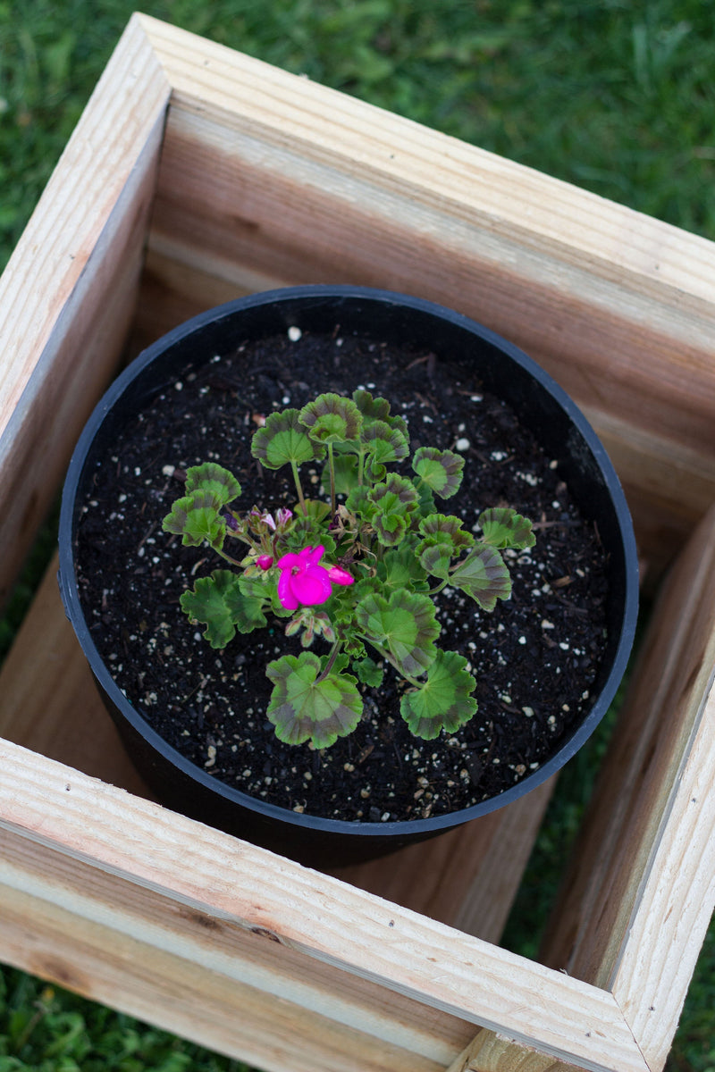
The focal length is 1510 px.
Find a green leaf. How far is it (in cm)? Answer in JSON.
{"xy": [311, 701], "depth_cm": 67.9}
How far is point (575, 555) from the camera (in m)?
0.804
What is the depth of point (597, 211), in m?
0.778
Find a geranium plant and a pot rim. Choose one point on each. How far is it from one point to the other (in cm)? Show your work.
Geranium plant: at (347, 567), depth ≈ 72.6 cm
Pot rim: at (273, 808), depth ≈ 71.3 cm
Offset in the image plane ≈ 11.9 cm
Depth offset = 72.6 − 71.3 = 1.3 cm
Distance = √(offset in the image plane² + depth offset²) = √(11.9² + 1.3²) = 12.0 cm
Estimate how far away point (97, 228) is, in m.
0.750
